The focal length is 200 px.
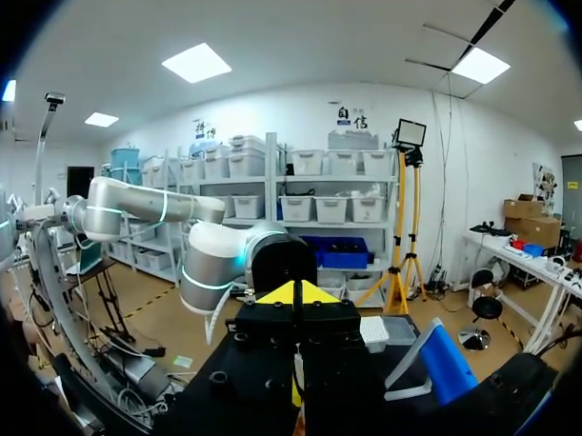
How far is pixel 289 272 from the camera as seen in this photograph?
0.193 meters

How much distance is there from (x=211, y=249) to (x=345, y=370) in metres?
0.289

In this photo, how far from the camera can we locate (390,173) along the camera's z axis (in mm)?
1612

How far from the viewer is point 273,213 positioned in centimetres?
189.7

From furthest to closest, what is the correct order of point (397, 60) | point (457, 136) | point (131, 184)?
point (131, 184), point (457, 136), point (397, 60)

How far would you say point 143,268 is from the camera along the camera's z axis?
2.502 m

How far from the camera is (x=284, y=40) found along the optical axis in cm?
132.1

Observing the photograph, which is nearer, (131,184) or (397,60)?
(397,60)

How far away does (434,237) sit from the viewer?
204.2 cm

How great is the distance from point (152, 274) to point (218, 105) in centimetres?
278.4

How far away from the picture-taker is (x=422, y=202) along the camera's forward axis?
2.035m

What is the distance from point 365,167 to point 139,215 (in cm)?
169.8

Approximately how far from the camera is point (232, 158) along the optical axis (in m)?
1.897

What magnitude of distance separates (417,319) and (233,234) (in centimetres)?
207.5

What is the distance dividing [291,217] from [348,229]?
2.700ft

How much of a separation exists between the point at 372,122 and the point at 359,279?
1.821 meters

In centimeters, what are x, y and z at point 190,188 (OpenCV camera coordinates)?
(-139.6, -40.5, 253.6)

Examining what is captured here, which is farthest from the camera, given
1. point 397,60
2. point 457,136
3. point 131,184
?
point 131,184

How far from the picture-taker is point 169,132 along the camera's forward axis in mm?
2665

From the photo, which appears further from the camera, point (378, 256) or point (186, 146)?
point (186, 146)

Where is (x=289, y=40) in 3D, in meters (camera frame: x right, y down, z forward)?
(-0.041, -1.643, 1.324)

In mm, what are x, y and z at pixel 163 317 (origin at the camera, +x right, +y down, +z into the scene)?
(-1356, 1061, 1619)

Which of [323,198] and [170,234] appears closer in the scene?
[323,198]
